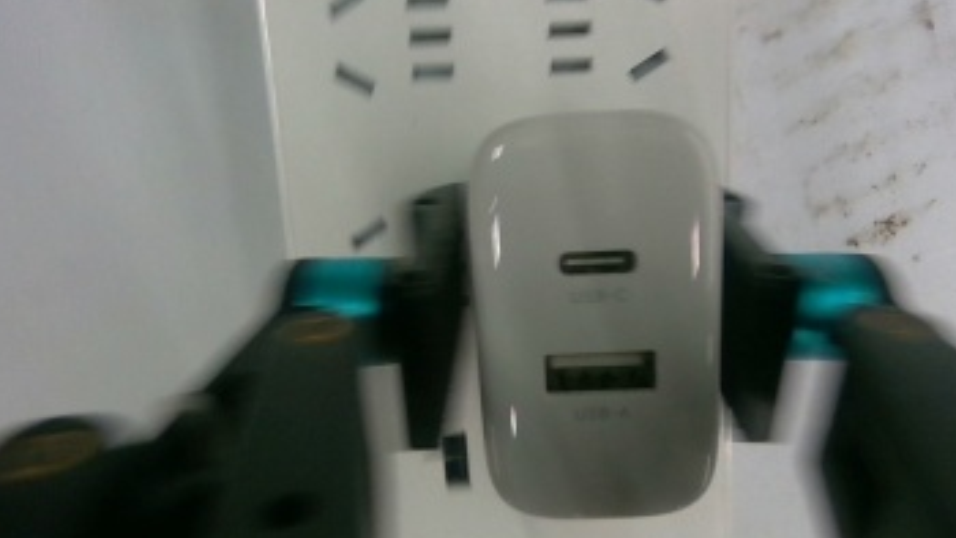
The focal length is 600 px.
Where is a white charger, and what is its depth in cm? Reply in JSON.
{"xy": [594, 203], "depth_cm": 8.2}
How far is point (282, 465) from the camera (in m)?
0.051
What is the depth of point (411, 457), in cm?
11.9
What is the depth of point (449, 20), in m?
0.106
